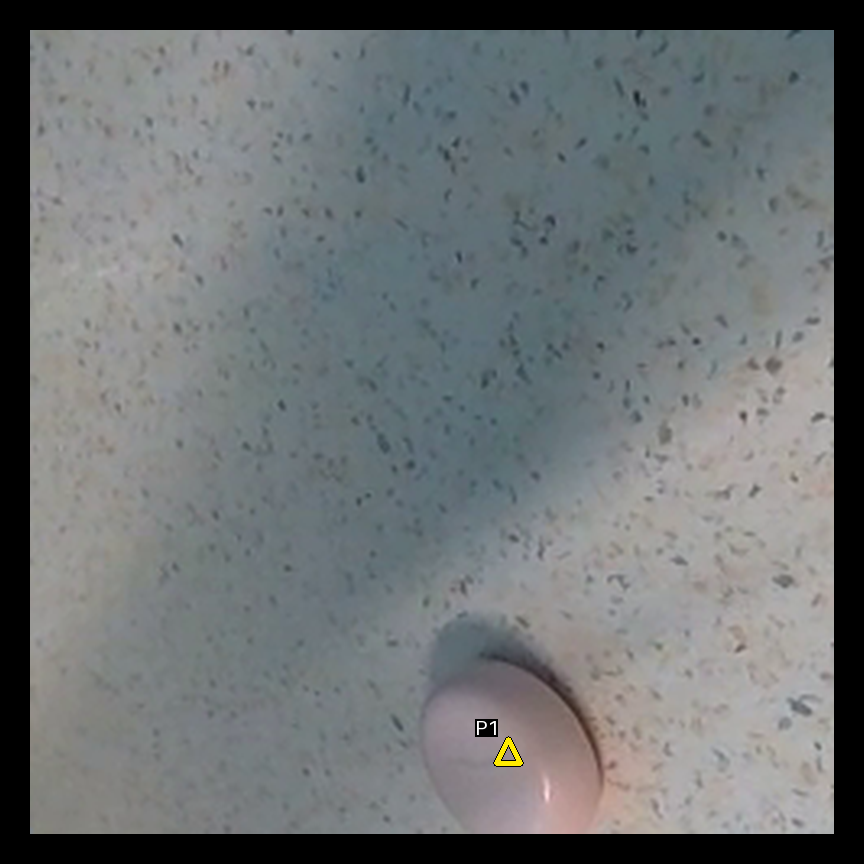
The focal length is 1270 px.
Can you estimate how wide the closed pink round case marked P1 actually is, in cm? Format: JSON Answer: {"answer_cm": 4.7}
